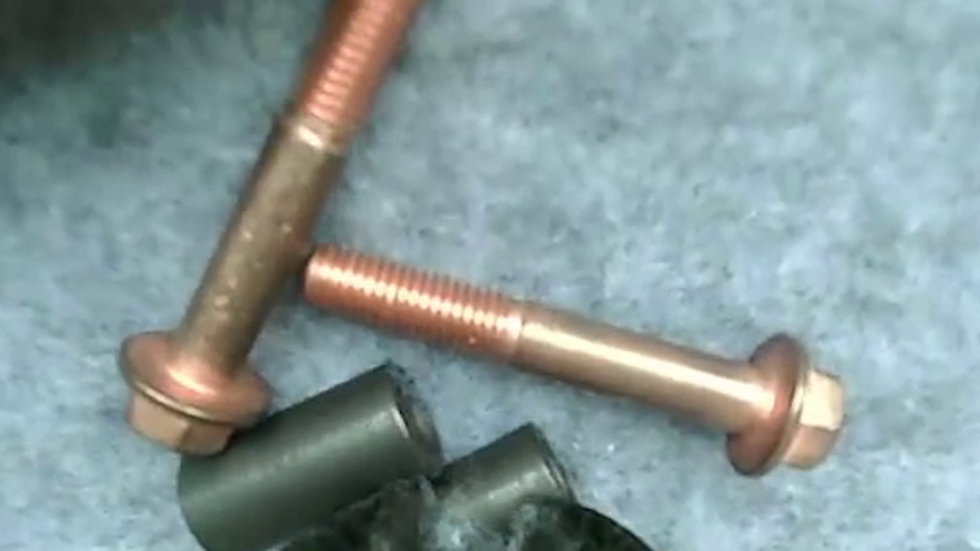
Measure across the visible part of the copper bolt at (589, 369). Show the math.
Physical size: about 6.0 cm
Endpoints: (402, 333), (841, 419)
Size in pixels = sqrt((841 - 402)^2 + (419 - 333)^2) = 447 px
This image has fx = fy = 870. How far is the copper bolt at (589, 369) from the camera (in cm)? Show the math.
Depth = focal length * physical size / size in pixels = 870 * 6.0 / 447 = 11.7 cm
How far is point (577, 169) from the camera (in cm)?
11.1
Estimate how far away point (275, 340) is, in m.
0.120
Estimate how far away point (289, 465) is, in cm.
11.6
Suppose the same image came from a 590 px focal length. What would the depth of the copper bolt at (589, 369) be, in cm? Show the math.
Depth = focal length * physical size / size in pixels = 590 * 6.0 / 447 = 7.9 cm
